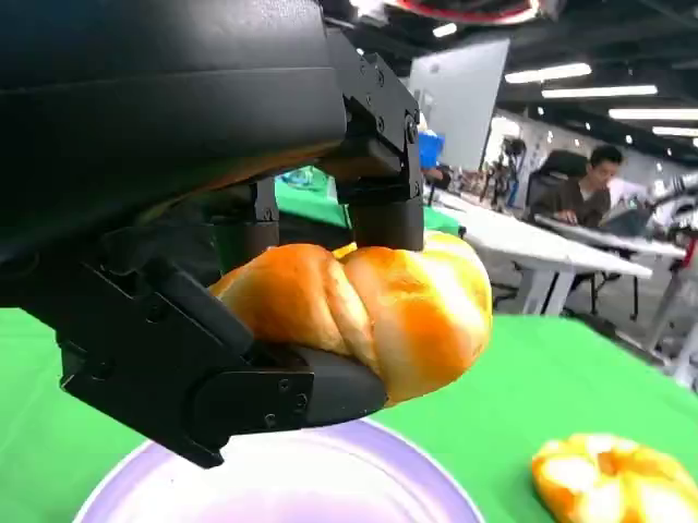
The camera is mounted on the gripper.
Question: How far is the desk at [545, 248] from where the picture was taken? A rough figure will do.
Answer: 109 cm.

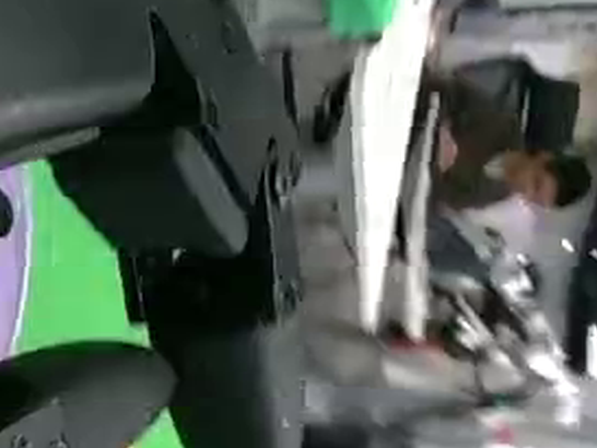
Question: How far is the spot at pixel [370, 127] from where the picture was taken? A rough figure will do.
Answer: 121 cm.

